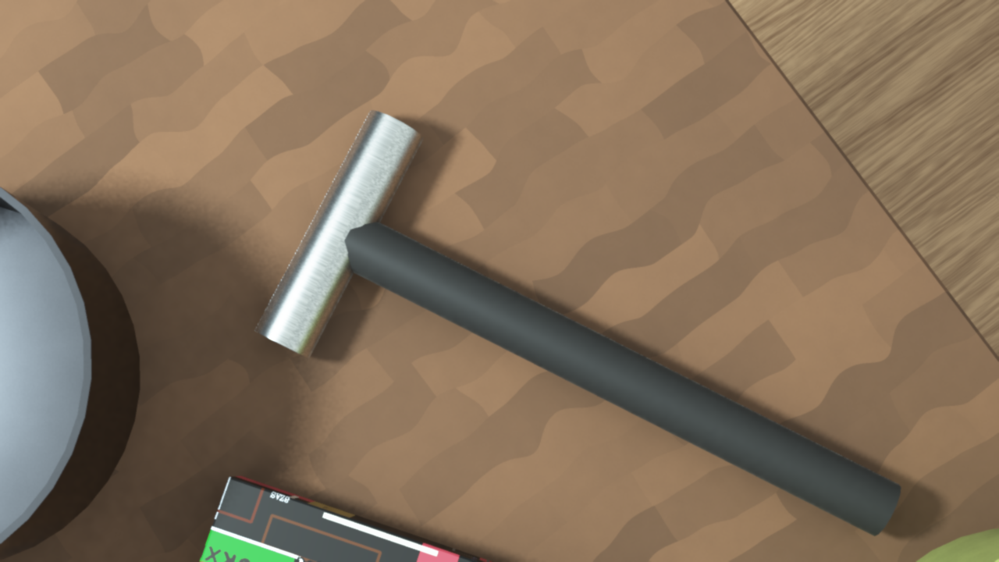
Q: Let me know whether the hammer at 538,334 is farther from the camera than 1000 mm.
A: no
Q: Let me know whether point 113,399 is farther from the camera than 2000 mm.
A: no
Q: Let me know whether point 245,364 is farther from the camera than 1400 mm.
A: no
